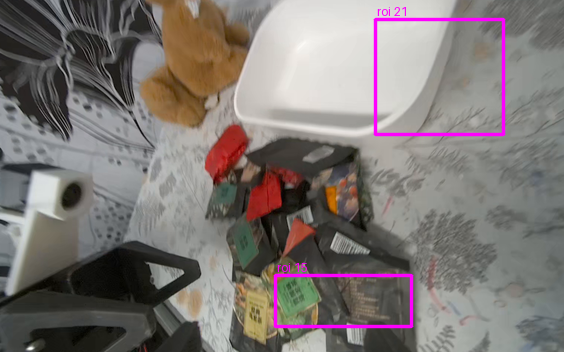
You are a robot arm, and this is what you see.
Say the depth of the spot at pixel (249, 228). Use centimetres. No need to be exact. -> ~33 cm.
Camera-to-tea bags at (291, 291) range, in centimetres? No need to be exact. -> ~26 cm.
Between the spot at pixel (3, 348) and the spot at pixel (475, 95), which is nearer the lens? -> The spot at pixel (3, 348).
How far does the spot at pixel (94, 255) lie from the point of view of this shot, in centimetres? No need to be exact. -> ~21 cm.
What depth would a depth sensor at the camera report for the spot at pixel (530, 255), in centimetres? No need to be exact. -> ~17 cm.
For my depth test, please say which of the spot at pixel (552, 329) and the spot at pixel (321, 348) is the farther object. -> The spot at pixel (321, 348).
